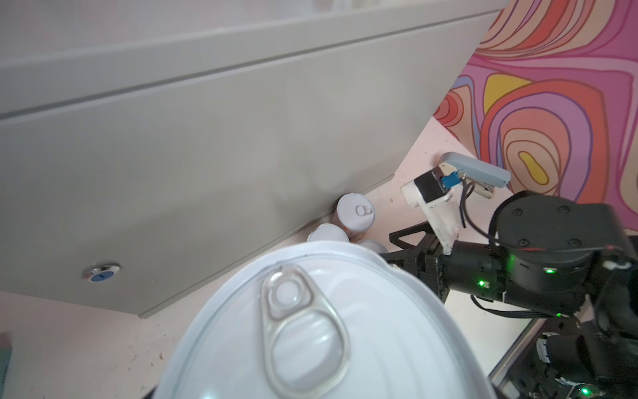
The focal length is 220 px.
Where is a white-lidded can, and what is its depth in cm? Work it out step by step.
Location: (353, 216)
Edge pixels: (339, 200), (368, 229)
Apparent span = sqrt((368 - 339)**2 + (229 - 200)**2) = 41 px
True span ~ 7.3 cm
Distance = focal length * true span / apparent span = 220 * 7.3 / 41 = 39.2 cm
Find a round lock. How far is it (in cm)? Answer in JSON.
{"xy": [100, 272], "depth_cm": 21.1}
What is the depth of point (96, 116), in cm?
11.9
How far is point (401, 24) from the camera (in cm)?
19.2
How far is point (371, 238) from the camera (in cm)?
46.1
